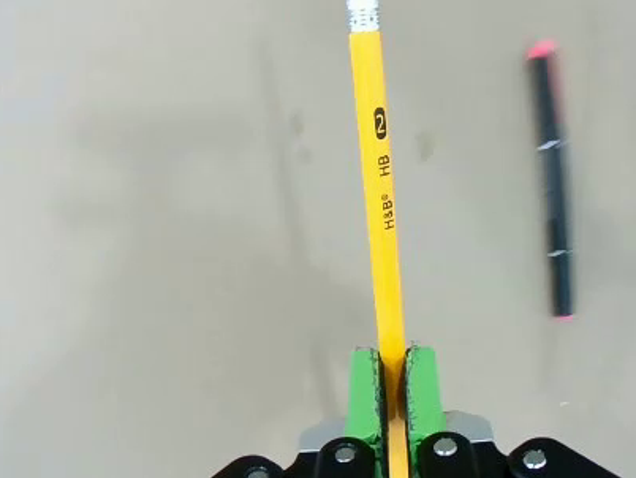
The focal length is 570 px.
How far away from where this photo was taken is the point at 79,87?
0.245m

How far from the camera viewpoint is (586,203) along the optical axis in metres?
0.264

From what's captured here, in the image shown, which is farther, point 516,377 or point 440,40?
point 516,377

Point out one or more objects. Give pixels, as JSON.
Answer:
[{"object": "yellow pencil", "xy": [375, 162]}]

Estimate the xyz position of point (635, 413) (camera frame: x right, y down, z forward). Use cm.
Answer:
(17.7, 10.0, 27.9)

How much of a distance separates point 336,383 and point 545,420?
114mm

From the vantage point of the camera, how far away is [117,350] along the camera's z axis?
260mm

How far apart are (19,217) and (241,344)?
0.403 feet

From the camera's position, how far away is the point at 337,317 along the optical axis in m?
0.264

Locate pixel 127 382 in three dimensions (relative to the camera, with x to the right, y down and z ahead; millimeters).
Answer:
(-93, 69, 262)

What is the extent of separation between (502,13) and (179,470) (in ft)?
0.901

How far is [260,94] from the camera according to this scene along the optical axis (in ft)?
0.820

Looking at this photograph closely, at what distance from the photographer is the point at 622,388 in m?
0.276

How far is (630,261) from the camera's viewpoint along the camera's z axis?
0.268 m

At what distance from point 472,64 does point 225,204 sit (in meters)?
0.131

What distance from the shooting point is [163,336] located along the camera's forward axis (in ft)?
0.854
